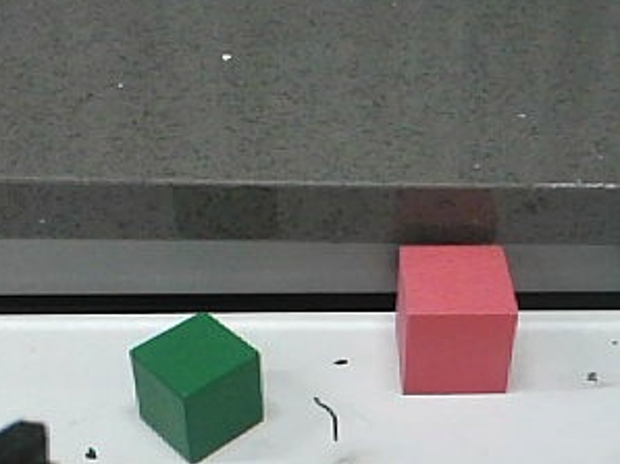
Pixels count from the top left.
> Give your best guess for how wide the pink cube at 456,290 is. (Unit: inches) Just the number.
2.5
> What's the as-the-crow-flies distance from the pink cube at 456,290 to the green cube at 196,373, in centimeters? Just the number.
14.5
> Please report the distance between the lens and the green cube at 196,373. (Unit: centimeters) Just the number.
51.0
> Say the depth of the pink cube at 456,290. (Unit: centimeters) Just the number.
55.2
